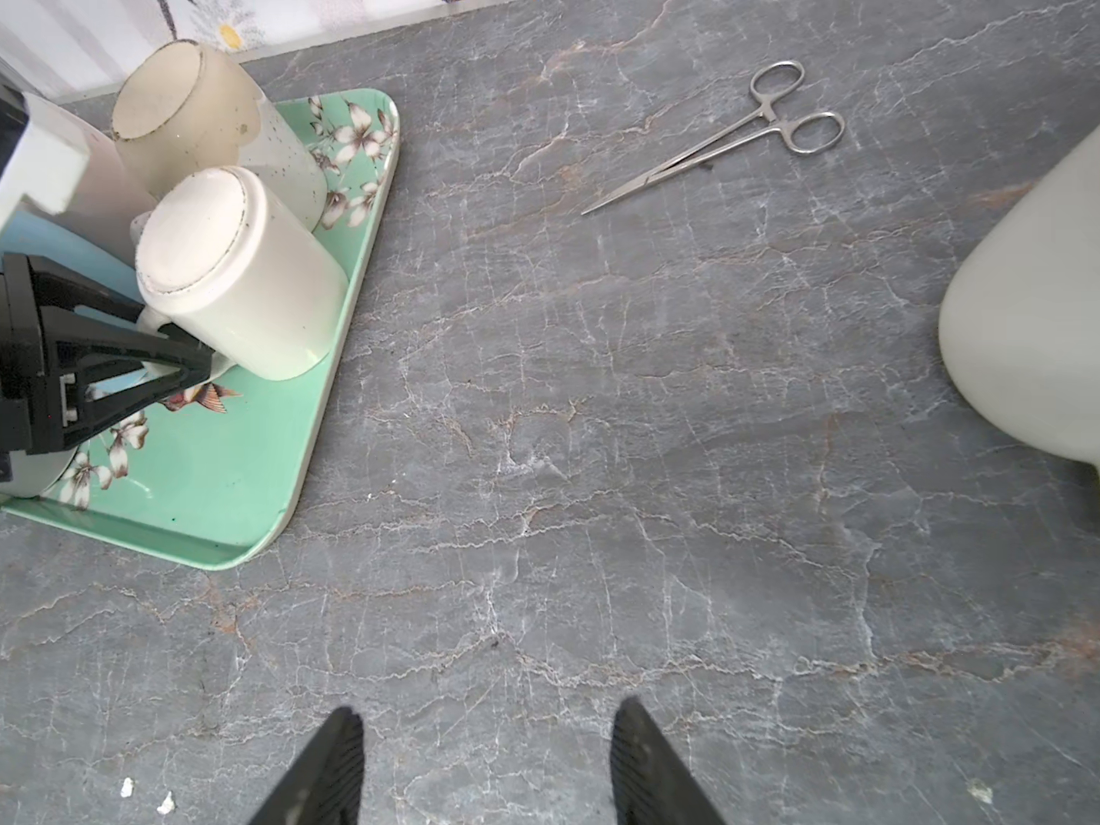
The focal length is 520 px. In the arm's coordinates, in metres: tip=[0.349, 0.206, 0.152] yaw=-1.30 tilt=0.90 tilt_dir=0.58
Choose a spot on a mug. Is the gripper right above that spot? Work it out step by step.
Mug: pixel (237, 275)
Where the gripper would land: (599, 691)
Error right in the picture ≈ -0.145 m
Error up in the picture ≈ 0.176 m
Picture right, in the arm's axes = (cos(yaw), sin(yaw)) = (cos(-1.30), sin(-1.30)) = (0.267, -0.964)
Picture up, in the arm's axes = (-sin(yaw), cos(yaw)) = (0.964, 0.267)
Move = error right × picture right + error up × picture up = -0.145 × (0.267, -0.964) + 0.176 × (0.964, 0.267) = (0.131, 0.187) m
New position = tip + move = (0.349, 0.206) + (0.131, 0.187) = (0.480, 0.393) m
Distance to move = √(0.131² + 0.187²) = 0.228 m
Lined up (within 0.02 m)? 0.228 ≥ 0.02, so no
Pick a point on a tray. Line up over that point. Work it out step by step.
Tray: pixel (181, 487)
Where the gripper would land: (599, 691)
Error right in the picture ≈ -0.246 m
Error up in the picture ≈ 0.108 m
Picture right, in the arm's axes = (cos(yaw), sin(yaw)) = (cos(-1.30), sin(-1.30)) = (0.267, -0.964)
Picture up, in the arm's axes = (-sin(yaw), cos(yaw)) = (0.964, 0.267)
Move = error right × picture right + error up × picture up = -0.246 × (0.267, -0.964) + 0.108 × (0.964, 0.267) = (0.038, 0.266) m
New position = tip + move = (0.349, 0.206) + (0.038, 0.266) = (0.387, 0.472) m
Distance to move = √(0.038² + 0.266²) = 0.269 m
Lined up before moving (within 0.02 m)? 0.269 ≥ 0.02, so no
